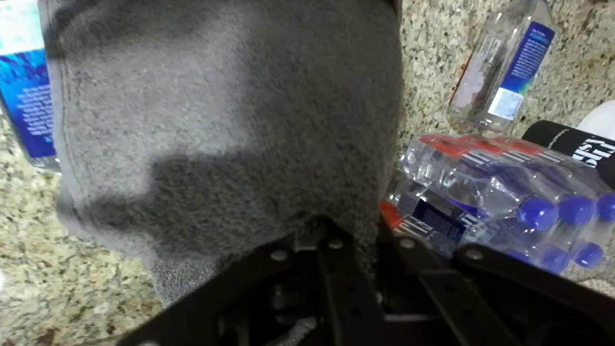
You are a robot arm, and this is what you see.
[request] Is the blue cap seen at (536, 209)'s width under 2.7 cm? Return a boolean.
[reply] False
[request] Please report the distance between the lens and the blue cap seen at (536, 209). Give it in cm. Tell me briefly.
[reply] Roughly 39.3 cm from the viewpoint.
